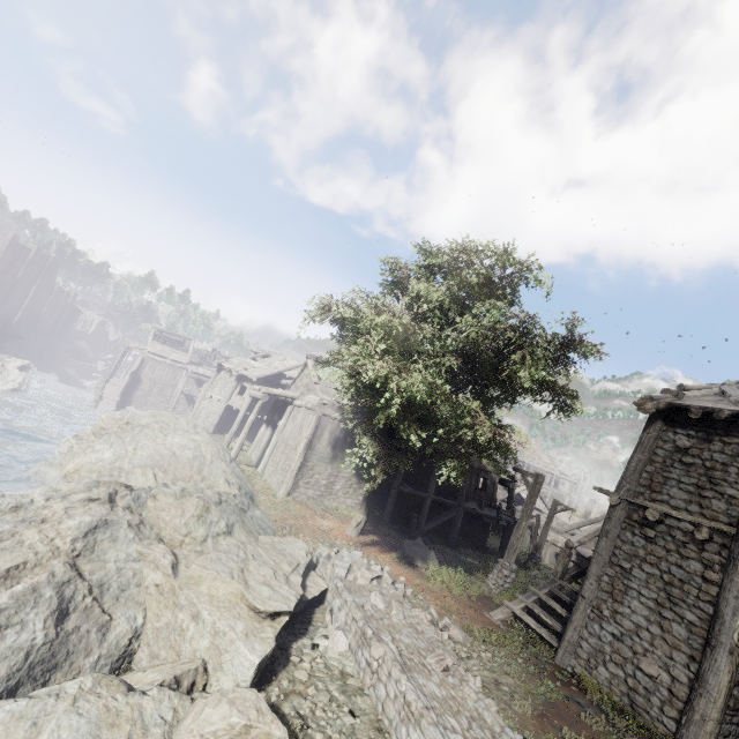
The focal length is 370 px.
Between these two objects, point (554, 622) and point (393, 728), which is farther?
point (554, 622)

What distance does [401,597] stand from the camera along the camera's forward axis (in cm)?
1024

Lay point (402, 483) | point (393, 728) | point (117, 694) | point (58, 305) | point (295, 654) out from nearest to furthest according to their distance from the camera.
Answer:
1. point (117, 694)
2. point (393, 728)
3. point (295, 654)
4. point (402, 483)
5. point (58, 305)

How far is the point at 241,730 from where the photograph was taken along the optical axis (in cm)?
492

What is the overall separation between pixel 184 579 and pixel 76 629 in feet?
5.60

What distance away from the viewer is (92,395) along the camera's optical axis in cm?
3903

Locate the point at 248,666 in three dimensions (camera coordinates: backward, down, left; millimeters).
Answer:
(-6082, 4894, 1986)

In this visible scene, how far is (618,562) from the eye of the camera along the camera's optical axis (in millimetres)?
9734

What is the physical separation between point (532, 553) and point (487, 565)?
912cm

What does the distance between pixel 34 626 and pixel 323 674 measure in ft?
16.2

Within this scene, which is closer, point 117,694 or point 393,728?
point 117,694

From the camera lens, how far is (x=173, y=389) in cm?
4509

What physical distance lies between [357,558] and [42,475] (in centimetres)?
1306

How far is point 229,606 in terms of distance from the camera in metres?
7.17

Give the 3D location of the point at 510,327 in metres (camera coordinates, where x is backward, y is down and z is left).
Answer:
(-11.23, -1.28, -4.30)

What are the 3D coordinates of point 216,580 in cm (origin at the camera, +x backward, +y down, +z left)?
(-754, 430, 312)

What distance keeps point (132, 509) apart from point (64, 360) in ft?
213

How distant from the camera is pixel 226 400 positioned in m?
32.4

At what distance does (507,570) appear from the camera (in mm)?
13758

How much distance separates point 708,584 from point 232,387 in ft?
103

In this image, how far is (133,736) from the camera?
4.62 metres

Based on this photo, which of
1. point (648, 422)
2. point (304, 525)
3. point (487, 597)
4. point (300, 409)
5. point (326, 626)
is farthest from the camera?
point (300, 409)

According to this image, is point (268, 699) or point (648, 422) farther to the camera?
point (648, 422)
